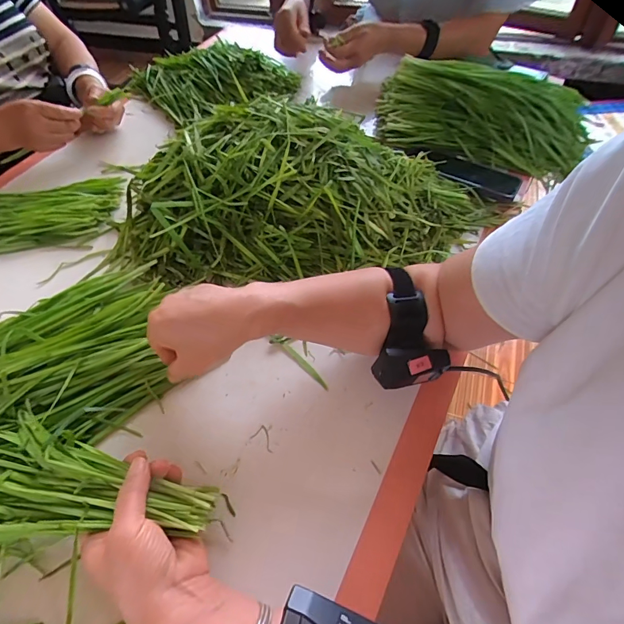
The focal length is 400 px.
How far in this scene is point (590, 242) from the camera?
21.1 cm

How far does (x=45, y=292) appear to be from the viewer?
0.528 meters

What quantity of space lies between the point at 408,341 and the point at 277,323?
13.1cm

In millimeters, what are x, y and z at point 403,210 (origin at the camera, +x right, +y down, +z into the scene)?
(115, -127, 505)

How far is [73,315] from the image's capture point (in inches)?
18.26

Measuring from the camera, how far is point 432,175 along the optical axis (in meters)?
0.529

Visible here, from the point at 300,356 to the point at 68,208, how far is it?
1.378ft

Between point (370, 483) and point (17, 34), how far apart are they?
1.019m

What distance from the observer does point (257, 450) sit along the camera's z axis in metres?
0.388

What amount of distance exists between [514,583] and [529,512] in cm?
5.6

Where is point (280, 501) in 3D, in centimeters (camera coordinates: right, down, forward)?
(-2.8, 17.0, 35.9)

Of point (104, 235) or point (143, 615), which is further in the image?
point (104, 235)

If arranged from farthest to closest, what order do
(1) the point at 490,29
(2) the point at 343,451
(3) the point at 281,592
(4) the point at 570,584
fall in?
(1) the point at 490,29 → (2) the point at 343,451 → (3) the point at 281,592 → (4) the point at 570,584

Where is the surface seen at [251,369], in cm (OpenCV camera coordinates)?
(-6.7, 6.3, 44.2)

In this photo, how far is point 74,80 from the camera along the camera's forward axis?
0.787 meters

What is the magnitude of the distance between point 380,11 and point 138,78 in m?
0.705

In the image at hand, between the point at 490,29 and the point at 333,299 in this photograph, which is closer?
the point at 333,299

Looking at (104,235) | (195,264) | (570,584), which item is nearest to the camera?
(570,584)

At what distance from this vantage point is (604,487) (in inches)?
8.73

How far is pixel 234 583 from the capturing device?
12.62 inches

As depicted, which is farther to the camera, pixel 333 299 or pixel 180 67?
pixel 180 67

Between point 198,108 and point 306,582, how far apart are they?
0.761 meters

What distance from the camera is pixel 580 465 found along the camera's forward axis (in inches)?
9.04
